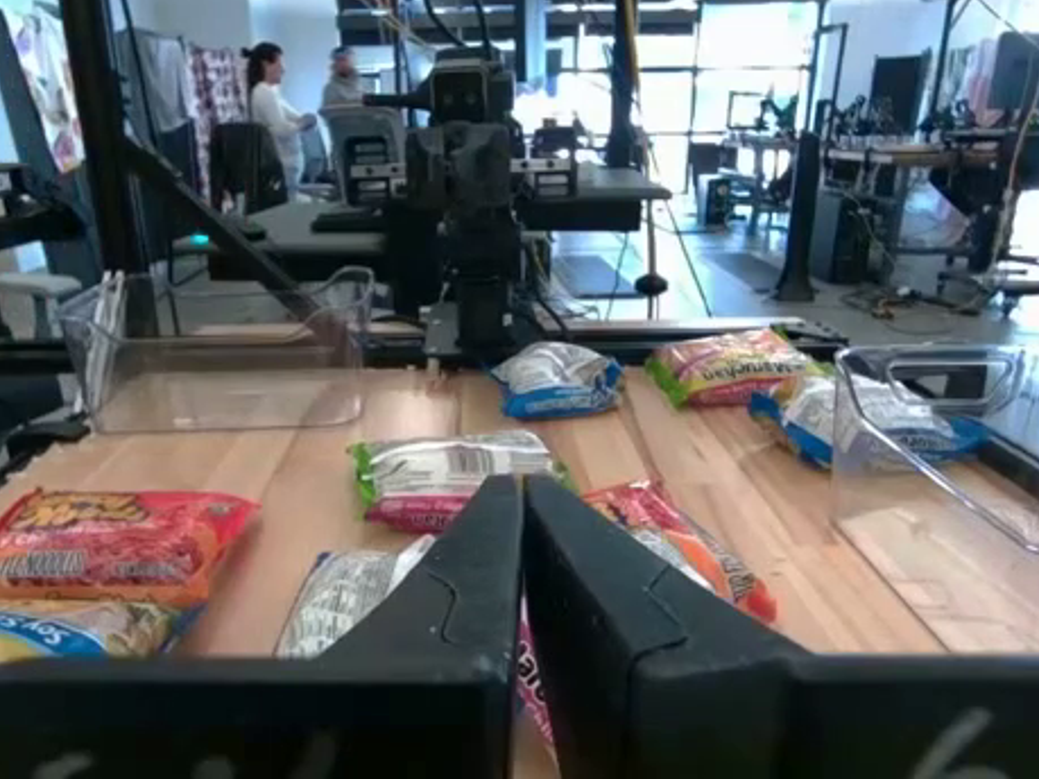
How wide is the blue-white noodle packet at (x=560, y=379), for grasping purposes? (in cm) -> 10.8
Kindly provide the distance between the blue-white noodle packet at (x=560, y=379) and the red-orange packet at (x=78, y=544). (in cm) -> 40.2
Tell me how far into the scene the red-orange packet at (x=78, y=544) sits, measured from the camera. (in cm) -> 38.2
